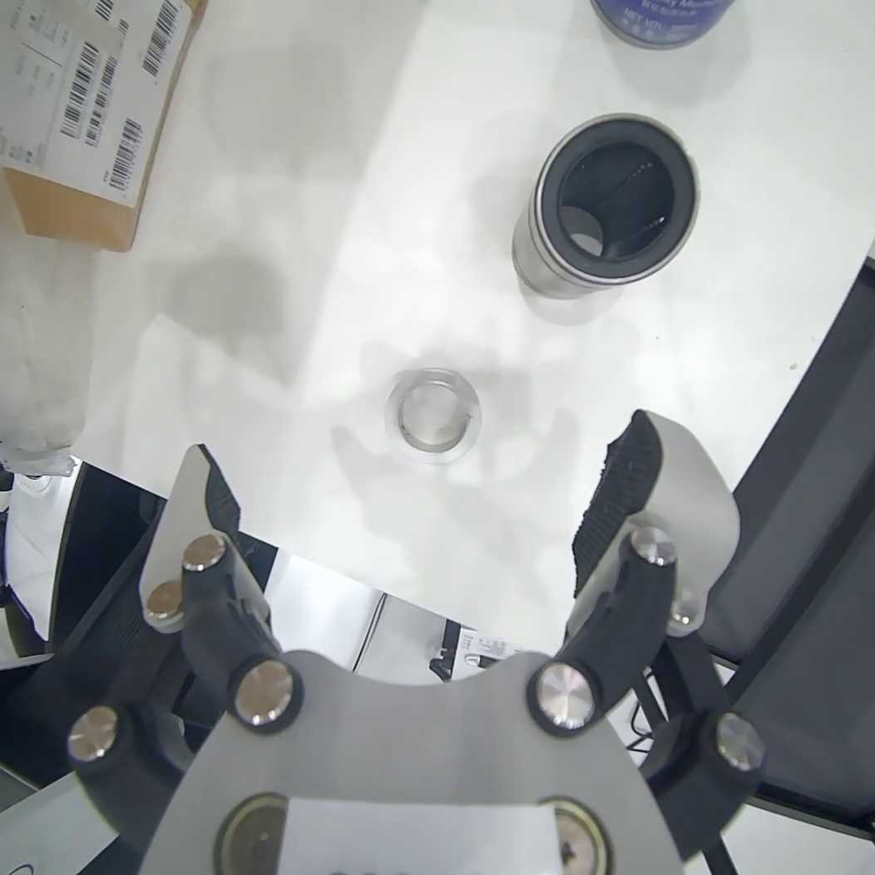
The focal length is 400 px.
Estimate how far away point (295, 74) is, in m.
0.183
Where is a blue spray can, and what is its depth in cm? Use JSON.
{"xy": [645, 22], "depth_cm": 14.4}
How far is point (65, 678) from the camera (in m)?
0.481
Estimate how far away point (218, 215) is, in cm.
20.3
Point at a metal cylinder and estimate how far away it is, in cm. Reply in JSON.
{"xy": [612, 205], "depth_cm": 15.7}
